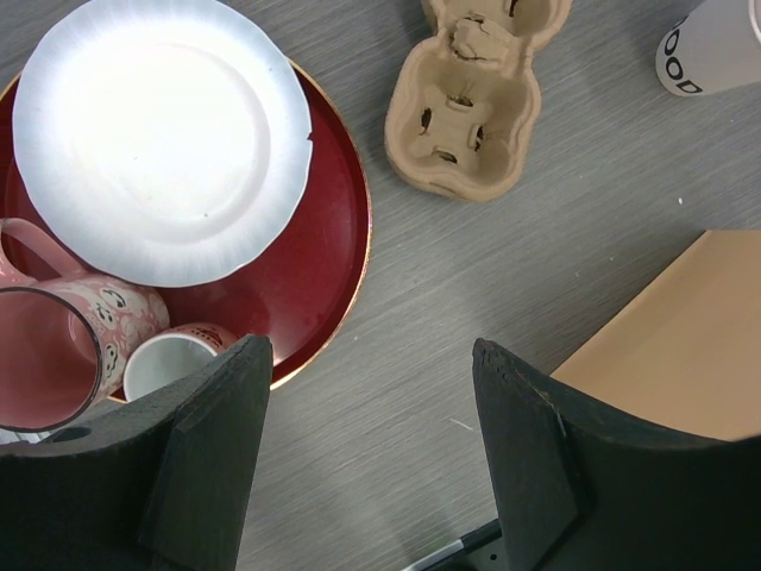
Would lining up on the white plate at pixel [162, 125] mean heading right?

Nope.

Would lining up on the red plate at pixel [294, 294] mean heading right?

Nope.

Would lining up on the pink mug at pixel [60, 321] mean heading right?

Nope.

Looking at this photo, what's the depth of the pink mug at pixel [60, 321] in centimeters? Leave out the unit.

32.5

